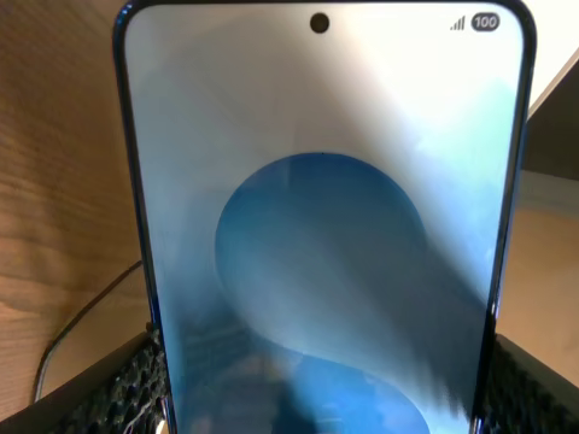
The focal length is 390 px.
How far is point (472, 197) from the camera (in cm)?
7.7
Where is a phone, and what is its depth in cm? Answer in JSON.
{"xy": [326, 115], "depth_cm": 7.4}
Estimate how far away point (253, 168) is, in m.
0.077
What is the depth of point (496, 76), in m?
0.071
